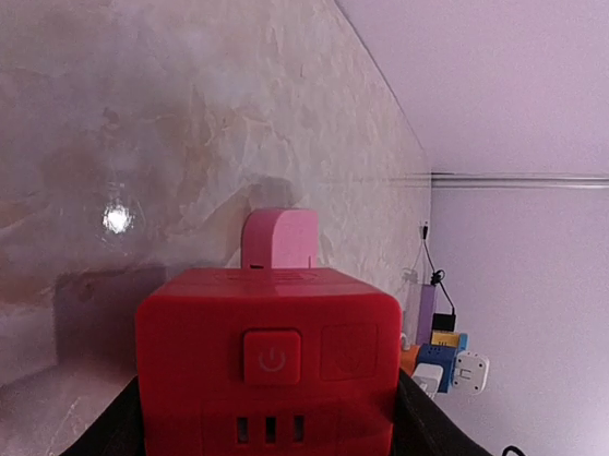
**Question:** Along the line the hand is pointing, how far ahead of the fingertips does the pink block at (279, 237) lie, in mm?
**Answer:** 86 millimeters.

